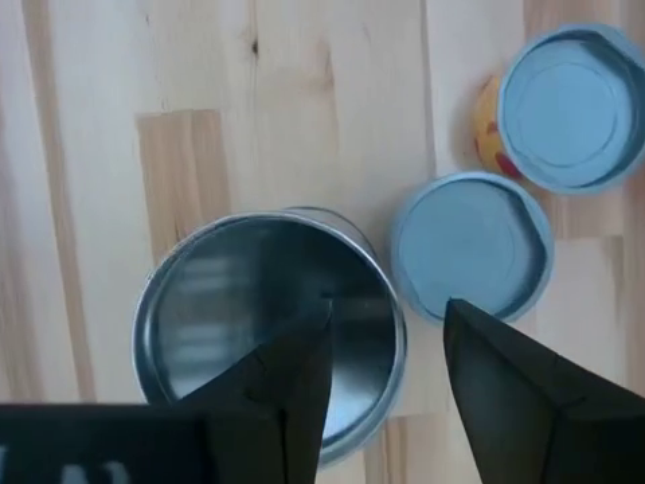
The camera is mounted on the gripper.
**Is point column 618, row 168 less than 30 cm away from where the picture was taken? (Y/N)**
Y

**Is point column 640, row 89 less than 8 cm away from where the picture was taken? (Y/N)**
N

**Is point column 63, row 179 less than 10 cm away from where the picture was taken? (Y/N)**
N

**Is point column 575, row 125 less than 13 cm away from where the picture was taken? (Y/N)**
N

